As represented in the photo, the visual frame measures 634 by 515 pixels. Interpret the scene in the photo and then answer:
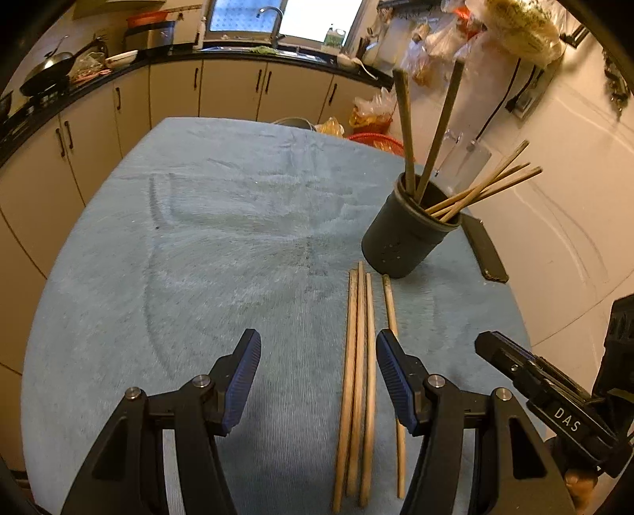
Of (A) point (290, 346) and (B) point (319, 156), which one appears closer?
(A) point (290, 346)

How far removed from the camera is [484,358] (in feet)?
0.46

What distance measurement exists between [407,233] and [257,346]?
0.580 feet

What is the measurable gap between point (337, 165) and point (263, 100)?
111.3 centimetres

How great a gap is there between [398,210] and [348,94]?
4.252 ft

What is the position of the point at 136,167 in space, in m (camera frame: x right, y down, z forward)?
(-0.271, -0.158, 0.266)

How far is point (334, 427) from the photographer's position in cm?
16.8

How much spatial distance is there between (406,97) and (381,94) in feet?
3.65

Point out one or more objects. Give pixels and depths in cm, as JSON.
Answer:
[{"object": "table", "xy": [206, 254], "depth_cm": 22.5}]

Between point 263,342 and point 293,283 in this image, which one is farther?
point 293,283

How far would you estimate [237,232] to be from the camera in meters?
0.25

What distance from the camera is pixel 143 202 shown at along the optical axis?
0.773ft

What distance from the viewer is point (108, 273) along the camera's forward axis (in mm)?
176

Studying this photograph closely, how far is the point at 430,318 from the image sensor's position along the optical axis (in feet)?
0.86

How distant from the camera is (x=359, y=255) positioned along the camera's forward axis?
11.17 inches

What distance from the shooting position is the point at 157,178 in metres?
0.26

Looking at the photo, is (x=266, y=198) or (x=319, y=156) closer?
(x=266, y=198)

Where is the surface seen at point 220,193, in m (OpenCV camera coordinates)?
(-0.121, -0.099, 0.278)
